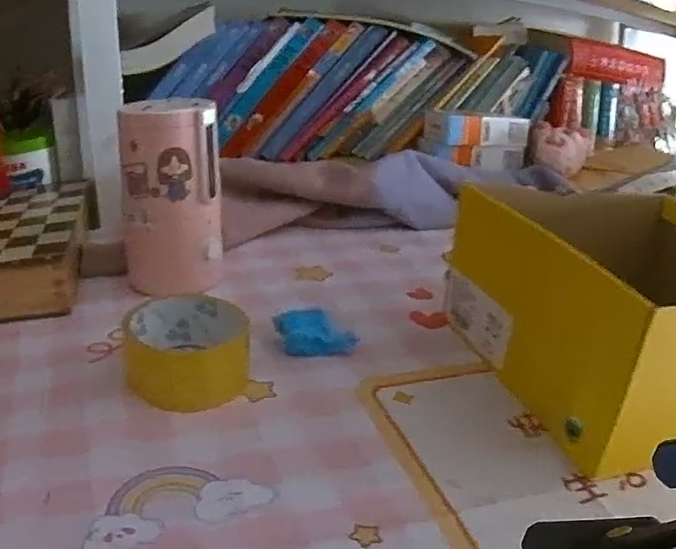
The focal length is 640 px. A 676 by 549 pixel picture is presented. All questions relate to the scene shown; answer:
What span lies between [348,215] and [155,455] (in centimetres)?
43.3

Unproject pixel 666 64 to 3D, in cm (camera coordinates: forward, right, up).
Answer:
(99.7, 58.4, 39.8)

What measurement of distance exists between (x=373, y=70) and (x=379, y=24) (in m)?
0.064

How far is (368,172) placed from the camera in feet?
2.331

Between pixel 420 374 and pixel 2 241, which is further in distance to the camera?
pixel 2 241

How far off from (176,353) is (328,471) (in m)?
0.115

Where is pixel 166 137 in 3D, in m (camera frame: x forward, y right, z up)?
(0.485, -0.129, 0.111)

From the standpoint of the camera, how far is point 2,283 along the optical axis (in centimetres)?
47.4

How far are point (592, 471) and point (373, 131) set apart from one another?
59.8cm

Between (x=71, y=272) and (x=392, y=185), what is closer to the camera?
(x=71, y=272)

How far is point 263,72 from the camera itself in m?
0.780

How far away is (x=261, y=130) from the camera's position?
803 mm

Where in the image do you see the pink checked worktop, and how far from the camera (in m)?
(31,460), 0.332 m

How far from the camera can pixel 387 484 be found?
342mm

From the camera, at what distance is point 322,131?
32.78 inches

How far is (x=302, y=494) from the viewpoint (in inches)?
12.90

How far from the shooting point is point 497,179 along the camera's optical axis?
827 mm

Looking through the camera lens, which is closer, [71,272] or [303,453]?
[303,453]
